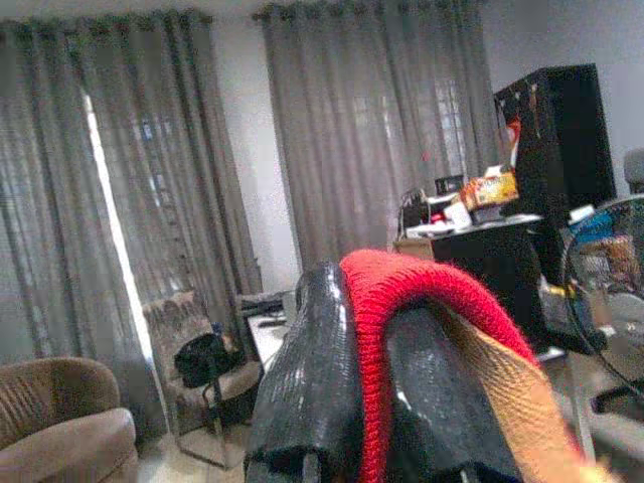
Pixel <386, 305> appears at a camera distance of 6.9 centimeters.
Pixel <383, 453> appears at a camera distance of 6.1 centimeters.
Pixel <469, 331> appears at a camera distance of 7.7 centimeters.
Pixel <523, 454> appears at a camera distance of 7.6 centimeters.
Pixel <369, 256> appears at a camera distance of 8.9 centimeters.
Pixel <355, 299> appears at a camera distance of 7.0 centimeters.
